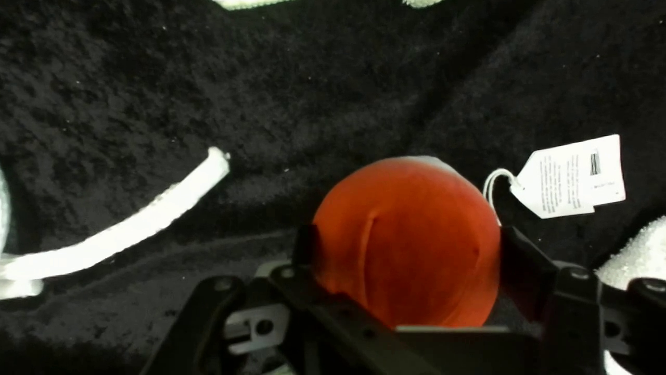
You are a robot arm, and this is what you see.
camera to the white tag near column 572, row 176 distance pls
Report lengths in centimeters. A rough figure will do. About 18 cm
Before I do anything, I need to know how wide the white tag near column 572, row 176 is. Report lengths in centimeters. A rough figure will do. About 3 cm
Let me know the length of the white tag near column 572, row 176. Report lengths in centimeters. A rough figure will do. About 5 cm
